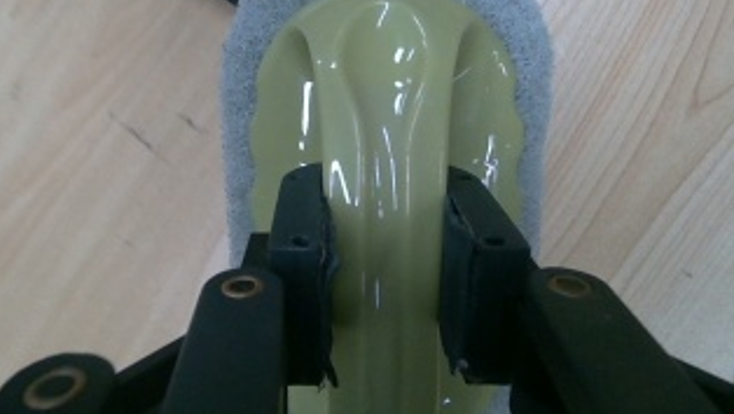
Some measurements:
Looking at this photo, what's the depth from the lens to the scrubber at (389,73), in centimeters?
It's roughly 8.9cm from the lens.
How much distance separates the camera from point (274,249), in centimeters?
The depth is 7.6cm.
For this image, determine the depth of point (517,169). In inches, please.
4.5in.
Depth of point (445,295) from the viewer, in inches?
Point (445,295) sits about 3.5in away.
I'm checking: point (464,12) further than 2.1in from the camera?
Yes.
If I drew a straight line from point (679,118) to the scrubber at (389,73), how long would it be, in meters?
My estimate is 0.154m.
